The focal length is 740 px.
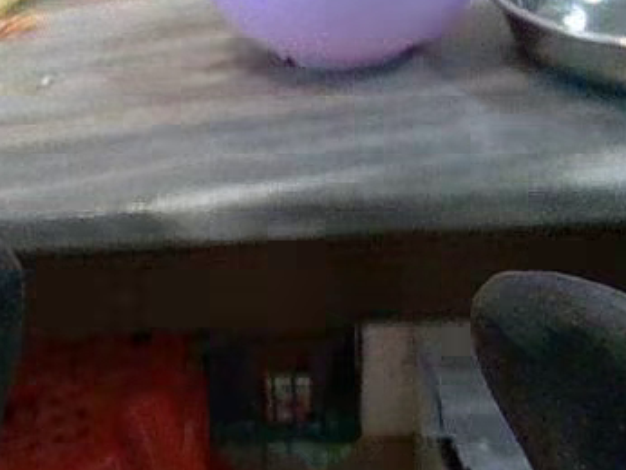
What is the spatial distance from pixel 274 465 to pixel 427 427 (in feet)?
1.127

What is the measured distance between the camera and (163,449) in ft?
1.767

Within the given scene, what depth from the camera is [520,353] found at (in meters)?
0.097

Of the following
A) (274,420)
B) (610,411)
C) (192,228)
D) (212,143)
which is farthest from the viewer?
(274,420)

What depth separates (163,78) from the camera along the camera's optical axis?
0.350m

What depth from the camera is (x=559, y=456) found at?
0.288ft

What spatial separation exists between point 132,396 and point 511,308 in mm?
471

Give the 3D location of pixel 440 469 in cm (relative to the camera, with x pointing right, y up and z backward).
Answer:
(13.0, -24.3, -78.5)

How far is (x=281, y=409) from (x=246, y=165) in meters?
0.819

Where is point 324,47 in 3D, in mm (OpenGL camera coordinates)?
(4, 78, -311)

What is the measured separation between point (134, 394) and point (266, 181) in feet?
1.038

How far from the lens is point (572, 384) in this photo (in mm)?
86

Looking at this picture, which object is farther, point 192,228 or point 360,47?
point 360,47

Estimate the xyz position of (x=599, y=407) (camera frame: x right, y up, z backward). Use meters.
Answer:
(0.030, -0.018, -0.081)

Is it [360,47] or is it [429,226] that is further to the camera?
[360,47]

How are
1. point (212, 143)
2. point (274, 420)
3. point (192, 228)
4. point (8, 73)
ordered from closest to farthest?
point (192, 228) < point (212, 143) < point (8, 73) < point (274, 420)

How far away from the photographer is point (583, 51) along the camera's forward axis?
292 mm

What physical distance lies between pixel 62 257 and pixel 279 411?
0.833 m

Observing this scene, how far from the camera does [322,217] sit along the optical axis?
0.258 m

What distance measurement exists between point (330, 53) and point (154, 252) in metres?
0.118

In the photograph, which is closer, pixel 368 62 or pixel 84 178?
pixel 84 178

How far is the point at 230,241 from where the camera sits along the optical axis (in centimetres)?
26.0

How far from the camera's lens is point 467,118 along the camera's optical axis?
0.300 m
